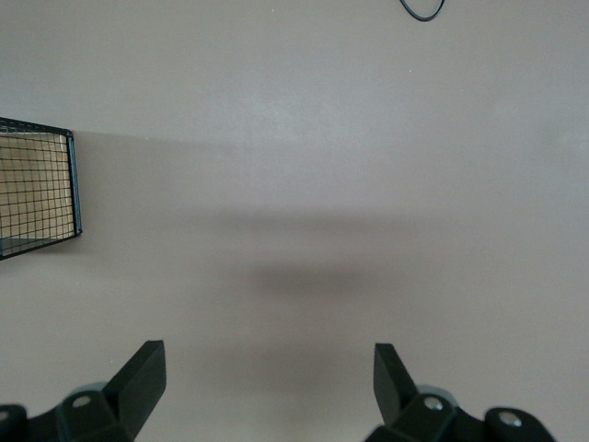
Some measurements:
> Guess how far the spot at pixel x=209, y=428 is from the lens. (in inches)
The spot at pixel x=209, y=428 has a depth from the camera of 23.1 inches.
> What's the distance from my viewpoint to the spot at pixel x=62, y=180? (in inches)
The range from the camera to the spot at pixel x=62, y=180 is 20.1 inches.
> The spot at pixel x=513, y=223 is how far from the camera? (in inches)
The spot at pixel x=513, y=223 appears at a camera distance of 20.8 inches.
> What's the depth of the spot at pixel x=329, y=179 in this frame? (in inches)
The spot at pixel x=329, y=179 lies at roughly 20.5 inches from the camera.
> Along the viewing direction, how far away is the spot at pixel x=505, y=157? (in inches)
From where the picture was taken, the spot at pixel x=505, y=157 is about 20.3 inches away.
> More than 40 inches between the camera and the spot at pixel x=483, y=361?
no
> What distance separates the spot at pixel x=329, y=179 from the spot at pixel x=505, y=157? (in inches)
A string stretched from the spot at pixel x=329, y=179 to the spot at pixel x=505, y=157 would measure 10.2 inches.
